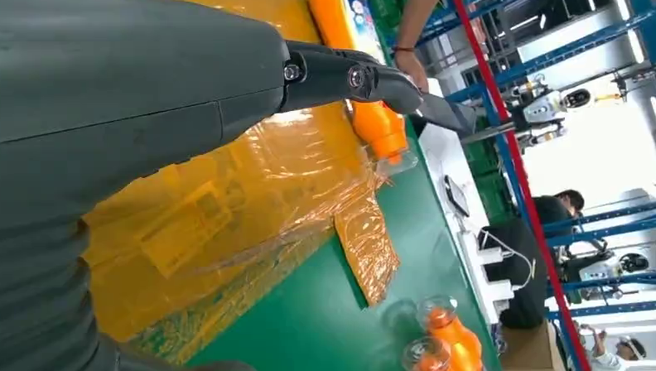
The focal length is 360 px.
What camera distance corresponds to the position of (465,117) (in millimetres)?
931

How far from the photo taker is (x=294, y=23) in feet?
1.56

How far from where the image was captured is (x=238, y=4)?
0.38 m

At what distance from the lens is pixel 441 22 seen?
248.5cm

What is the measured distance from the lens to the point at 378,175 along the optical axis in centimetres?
56.3

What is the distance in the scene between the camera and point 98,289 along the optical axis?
0.625 ft

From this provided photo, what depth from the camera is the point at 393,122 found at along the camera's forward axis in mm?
514

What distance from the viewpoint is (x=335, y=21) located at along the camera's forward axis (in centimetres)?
48.0
